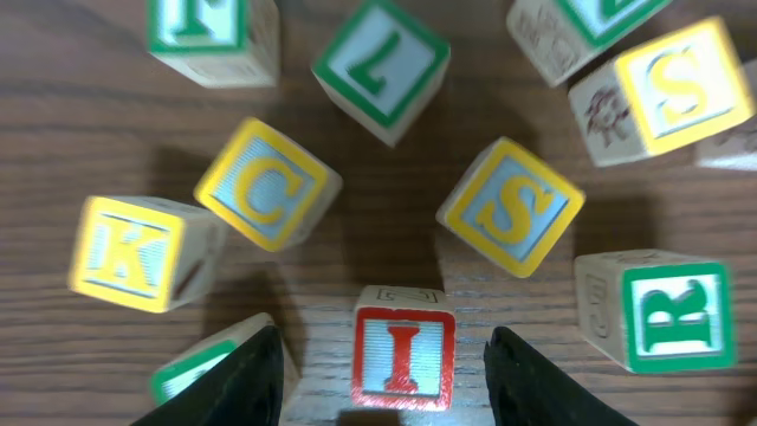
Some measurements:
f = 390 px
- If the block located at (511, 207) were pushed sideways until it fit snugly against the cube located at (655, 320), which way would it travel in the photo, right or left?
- Right.
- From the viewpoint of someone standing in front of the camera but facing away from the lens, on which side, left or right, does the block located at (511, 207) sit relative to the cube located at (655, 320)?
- Left.
